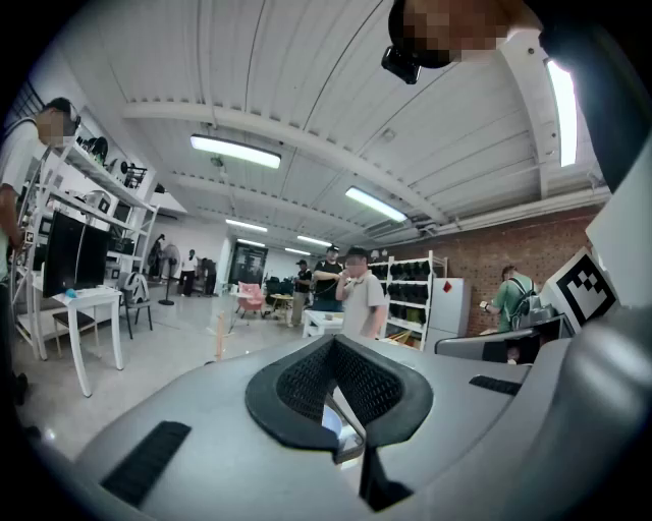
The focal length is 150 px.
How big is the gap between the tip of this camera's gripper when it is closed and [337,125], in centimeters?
203.7

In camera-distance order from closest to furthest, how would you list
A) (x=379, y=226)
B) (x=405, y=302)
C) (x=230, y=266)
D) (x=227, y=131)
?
(x=227, y=131)
(x=405, y=302)
(x=379, y=226)
(x=230, y=266)

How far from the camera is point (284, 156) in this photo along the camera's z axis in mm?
1977

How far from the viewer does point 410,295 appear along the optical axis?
2.738 meters

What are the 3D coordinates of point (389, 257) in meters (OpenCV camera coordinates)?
(1.314, -0.037, 3.348)

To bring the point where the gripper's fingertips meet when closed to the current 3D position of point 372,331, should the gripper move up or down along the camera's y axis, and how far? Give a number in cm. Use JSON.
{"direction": "down", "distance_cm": 47.6}

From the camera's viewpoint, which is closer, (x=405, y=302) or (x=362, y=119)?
(x=362, y=119)

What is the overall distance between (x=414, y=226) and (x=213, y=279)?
6.304 meters

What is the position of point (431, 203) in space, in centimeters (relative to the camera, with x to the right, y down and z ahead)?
(186.5, -105.9, 248.8)

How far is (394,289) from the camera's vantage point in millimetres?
3034

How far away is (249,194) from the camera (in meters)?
2.902

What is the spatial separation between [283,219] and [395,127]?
12.553ft

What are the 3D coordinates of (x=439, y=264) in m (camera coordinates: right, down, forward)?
(2.051, 0.085, 2.576)

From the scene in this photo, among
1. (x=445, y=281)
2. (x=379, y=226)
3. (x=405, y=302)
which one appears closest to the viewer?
(x=445, y=281)

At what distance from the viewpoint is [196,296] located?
3.964 m

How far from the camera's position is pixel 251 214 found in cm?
426.5

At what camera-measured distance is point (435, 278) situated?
232.0cm

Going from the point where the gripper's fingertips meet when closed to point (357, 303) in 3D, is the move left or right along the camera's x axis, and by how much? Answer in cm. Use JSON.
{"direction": "right", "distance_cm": 19.4}

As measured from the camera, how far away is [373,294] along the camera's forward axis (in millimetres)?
1084

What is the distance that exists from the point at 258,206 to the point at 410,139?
367.7 centimetres

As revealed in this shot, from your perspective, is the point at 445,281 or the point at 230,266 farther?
the point at 230,266

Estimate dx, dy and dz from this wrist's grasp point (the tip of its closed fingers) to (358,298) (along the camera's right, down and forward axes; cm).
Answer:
(20.2, 25.4, 106.8)

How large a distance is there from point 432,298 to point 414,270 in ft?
2.097

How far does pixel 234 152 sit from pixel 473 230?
400.3 centimetres

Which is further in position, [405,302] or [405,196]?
[405,302]

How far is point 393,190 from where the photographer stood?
2.122 metres

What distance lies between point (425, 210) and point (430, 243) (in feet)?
3.342
